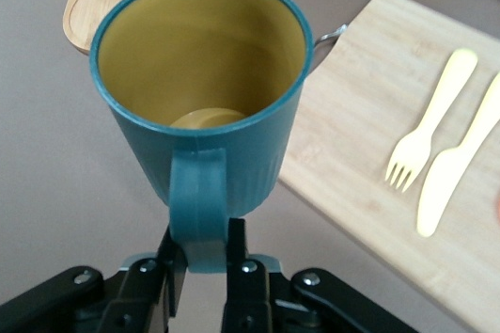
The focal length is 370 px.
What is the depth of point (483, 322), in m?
0.253
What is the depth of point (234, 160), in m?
0.123
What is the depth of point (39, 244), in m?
0.336
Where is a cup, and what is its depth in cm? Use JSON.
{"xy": [202, 55], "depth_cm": 18.0}
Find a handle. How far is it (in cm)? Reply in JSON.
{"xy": [461, 64], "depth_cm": 33.6}
